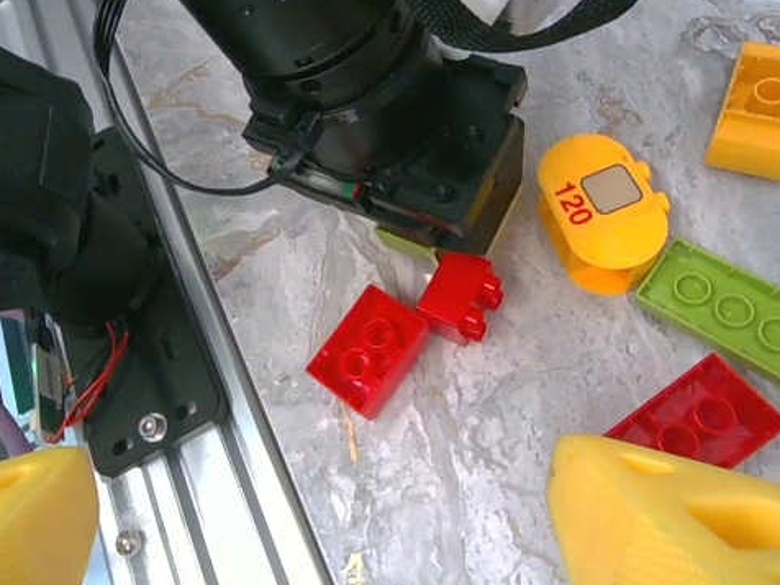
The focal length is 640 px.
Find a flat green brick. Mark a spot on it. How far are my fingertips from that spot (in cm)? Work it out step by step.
Where the fingertips would meet: pixel (320, 470), depth: about 9.3 cm
Flat green brick: pixel (734, 313), depth: about 24.3 cm
Ahead = object depth - fingertip depth = 24.3 - 9.3 = 15.0 cm
Right of the fingertips: about 16.0 cm
Down from the fingertips: about -0.3 cm
Straight-line distance = sqrt(ahead^2 + right^2 + down^2) = sqrt(15.0^2 + 16.0^2 + (-0.3)^2) = 21.9 cm
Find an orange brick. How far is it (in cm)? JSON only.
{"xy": [766, 110], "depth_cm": 26.6}
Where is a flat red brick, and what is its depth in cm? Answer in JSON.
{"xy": [695, 410], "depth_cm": 22.5}
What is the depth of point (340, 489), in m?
0.271
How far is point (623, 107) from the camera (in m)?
0.306
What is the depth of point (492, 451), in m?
0.259
